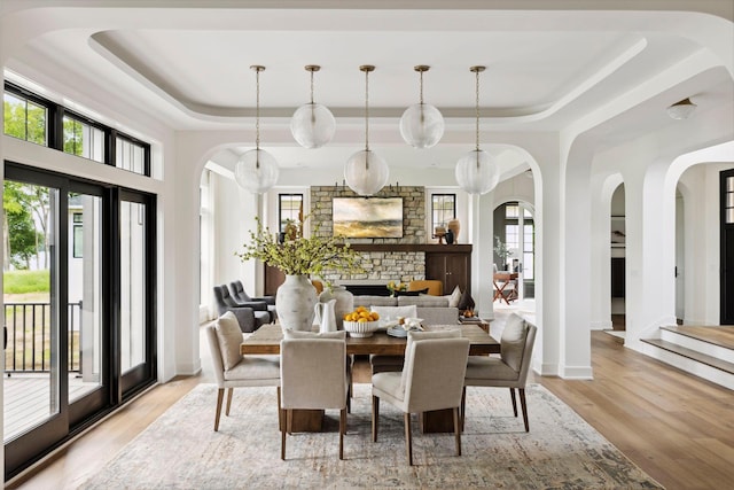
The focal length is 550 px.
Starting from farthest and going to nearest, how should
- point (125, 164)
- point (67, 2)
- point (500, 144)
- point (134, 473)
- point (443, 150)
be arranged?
point (443, 150) > point (500, 144) > point (125, 164) > point (134, 473) > point (67, 2)

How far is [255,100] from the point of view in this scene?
17.2 ft

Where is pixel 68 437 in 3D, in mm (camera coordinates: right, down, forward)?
(-2125, 1370, 3887)

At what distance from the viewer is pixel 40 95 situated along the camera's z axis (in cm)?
367

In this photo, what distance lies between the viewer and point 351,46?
3.76 metres

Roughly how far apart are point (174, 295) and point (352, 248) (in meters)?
5.50

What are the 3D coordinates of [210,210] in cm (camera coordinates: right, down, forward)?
(-299, -66, 1043)

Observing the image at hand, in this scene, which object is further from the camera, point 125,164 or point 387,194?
point 387,194

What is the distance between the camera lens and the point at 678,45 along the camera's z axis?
11.2 ft

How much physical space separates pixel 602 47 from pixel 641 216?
4306mm

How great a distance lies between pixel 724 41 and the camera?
8.86ft

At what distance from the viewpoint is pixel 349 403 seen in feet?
14.9

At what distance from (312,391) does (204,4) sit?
7.60ft

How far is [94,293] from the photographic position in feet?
14.5

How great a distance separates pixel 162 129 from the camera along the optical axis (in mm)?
5508

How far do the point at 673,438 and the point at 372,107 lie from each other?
386 centimetres

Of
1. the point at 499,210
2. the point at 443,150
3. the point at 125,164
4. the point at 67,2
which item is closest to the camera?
the point at 67,2

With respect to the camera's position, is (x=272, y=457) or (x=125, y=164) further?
(x=125, y=164)

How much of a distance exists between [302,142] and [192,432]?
2296 mm

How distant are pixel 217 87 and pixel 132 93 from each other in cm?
71

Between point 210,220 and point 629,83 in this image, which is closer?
point 629,83

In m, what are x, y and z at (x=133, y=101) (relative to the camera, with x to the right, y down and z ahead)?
(-2.00, -1.23, 4.68)

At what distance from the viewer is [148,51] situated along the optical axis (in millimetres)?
3873
